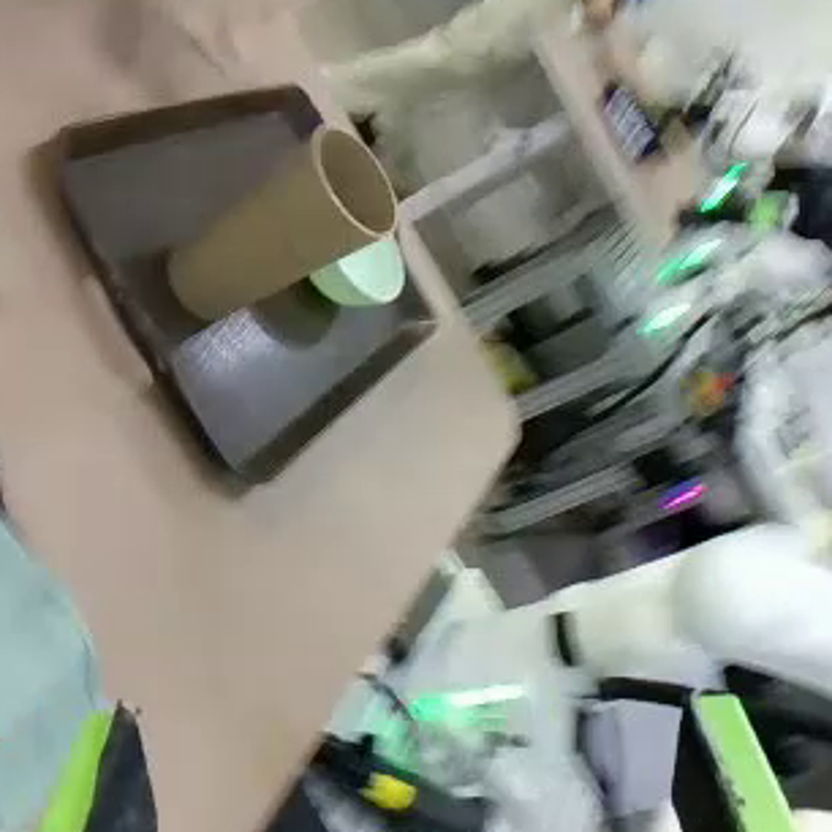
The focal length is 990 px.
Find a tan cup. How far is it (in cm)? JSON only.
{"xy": [327, 199], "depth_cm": 61.5}
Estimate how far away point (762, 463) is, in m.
2.57
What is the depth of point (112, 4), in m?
0.75
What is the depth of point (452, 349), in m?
1.05
